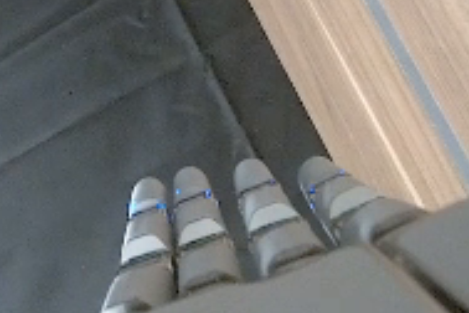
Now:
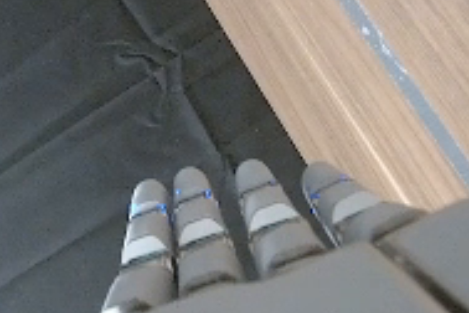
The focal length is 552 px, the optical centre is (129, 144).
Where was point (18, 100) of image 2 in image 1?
out of view
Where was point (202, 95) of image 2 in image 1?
out of view
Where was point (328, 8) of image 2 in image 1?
out of view
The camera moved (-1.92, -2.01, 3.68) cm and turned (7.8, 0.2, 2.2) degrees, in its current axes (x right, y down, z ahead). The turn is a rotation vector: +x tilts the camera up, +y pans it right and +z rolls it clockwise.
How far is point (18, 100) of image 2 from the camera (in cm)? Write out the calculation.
In image 1: out of view, so can't triangulate
Estimated depth ≈ 63.5 cm
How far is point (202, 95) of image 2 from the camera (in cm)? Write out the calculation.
In image 1: out of view, so can't triangulate
Estimated depth ≈ 60.3 cm
